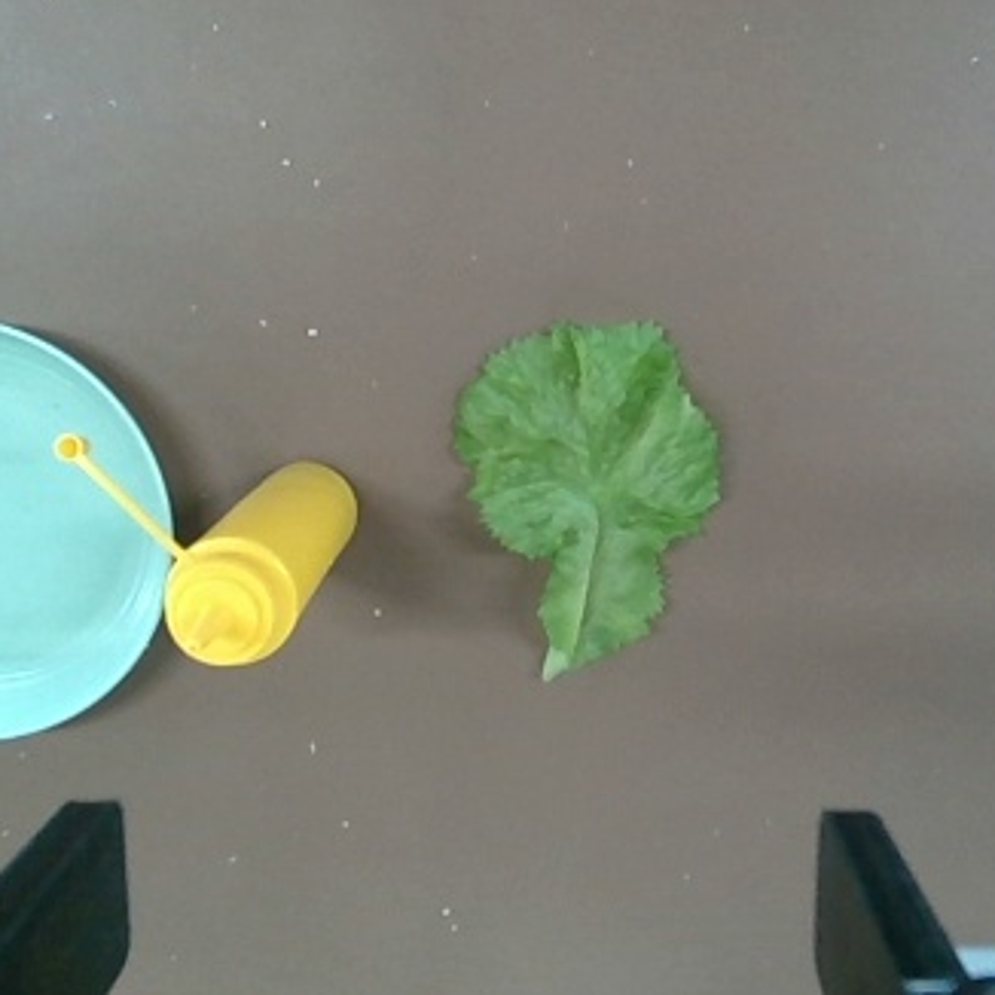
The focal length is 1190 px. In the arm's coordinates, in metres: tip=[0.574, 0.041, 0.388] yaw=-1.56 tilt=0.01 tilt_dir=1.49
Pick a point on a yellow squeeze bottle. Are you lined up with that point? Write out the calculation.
Yellow squeeze bottle: at (242, 584)
Where the gripper would land: (539, 443)
Offset right in the picture ~ -0.100 m
Offset up in the picture ~ -0.027 m
Picture right, in the arm's axes = (cos(yaw), sin(yaw)) = (cos(-1.56), sin(-1.56)) = (0.011, -1.000)
Picture up, in the arm's axes = (-sin(yaw), cos(yaw)) = (1.000, 0.011)
Move = offset right * picture right + offset up * picture up = -0.100 * (0.011, -1.000) + (-0.027) * (1.000, 0.011) = (-0.028, 0.100) m
New position = tip + move = (0.574, 0.041) + (-0.028, 0.100) = (0.546, 0.141) m
Length of the move = sqrt((-0.028)**2 + 0.100**2) = 0.104 m
Lined up (within 0.02 m)? 0.104 >= 0.02, so no
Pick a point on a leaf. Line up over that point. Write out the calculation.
Leaf: at (590, 450)
Where the gripper would land: (539, 443)
Offset right in the picture ~ 0.023 m
Offset up in the picture ~ -0.003 m
Picture right, in the arm's axes = (cos(yaw), sin(yaw)) = (cos(-1.56), sin(-1.56)) = (0.011, -1.000)
Picture up, in the arm's axes = (-sin(yaw), cos(yaw)) = (1.000, 0.011)
Move = offset right * picture right + offset up * picture up = 0.023 * (0.011, -1.000) + (-0.003) * (1.000, 0.011) = (-0.003, -0.023) m
New position = tip + move = (0.574, 0.041) + (-0.003, -0.023) = (0.571, 0.018) m
Length of the move = sqrt((-0.003)**2 + (-0.023)**2) = 0.023 m
Lined up to begin with (within 0.02 m)? 0.023 >= 0.02, so no
